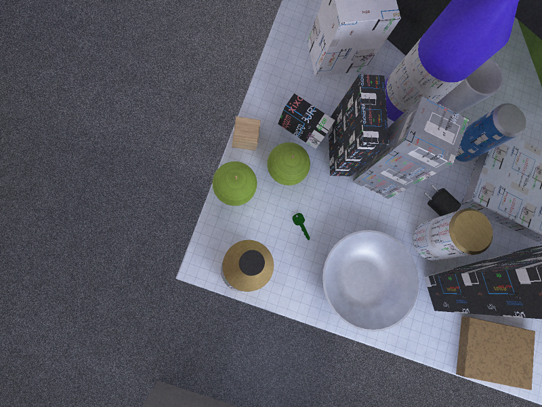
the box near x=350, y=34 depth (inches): 25.5
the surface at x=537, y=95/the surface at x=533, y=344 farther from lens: surface at x=537, y=95
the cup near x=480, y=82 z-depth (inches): 28.6
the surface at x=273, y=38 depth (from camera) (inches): 30.3
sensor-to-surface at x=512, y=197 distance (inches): 28.9
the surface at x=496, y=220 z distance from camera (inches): 29.7
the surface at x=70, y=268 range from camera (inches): 60.3
